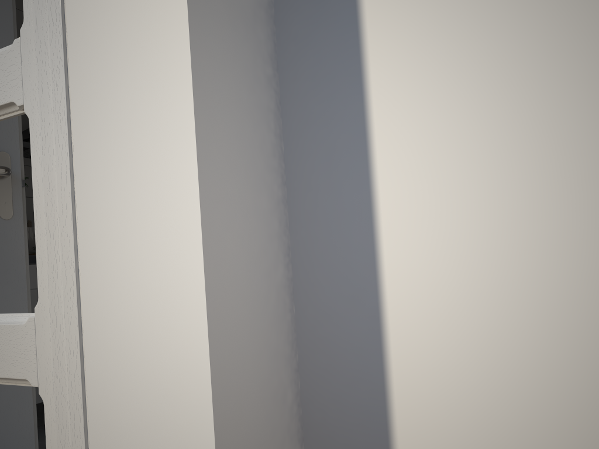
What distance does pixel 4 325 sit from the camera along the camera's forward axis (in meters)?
0.83

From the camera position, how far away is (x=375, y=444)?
2.33 feet

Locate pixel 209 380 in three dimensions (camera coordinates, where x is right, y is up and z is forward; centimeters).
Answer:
(-10, -15, 58)

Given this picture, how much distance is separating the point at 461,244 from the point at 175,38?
426mm

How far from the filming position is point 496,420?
638mm

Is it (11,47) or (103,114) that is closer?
(103,114)

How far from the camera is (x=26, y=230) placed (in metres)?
1.71

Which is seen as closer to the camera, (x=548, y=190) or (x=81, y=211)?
(x=548, y=190)

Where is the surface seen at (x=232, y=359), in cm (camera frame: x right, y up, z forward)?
(-8, -14, 62)

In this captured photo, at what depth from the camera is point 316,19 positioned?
749mm

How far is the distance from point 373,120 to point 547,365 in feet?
1.24

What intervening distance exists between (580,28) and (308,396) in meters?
0.59

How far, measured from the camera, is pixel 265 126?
73 cm

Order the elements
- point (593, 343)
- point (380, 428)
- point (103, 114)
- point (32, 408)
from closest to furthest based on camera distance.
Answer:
1. point (593, 343)
2. point (103, 114)
3. point (380, 428)
4. point (32, 408)

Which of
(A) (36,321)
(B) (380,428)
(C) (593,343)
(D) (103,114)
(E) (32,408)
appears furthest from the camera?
(E) (32,408)

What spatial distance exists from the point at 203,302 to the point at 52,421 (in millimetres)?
389

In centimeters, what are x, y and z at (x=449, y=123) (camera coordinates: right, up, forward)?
(19, 16, 66)

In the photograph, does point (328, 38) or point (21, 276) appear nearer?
point (328, 38)

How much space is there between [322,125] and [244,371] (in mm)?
359

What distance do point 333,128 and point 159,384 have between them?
0.41 m

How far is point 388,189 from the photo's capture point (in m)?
0.70

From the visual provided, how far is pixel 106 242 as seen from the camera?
65 centimetres

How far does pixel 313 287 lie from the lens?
752 mm
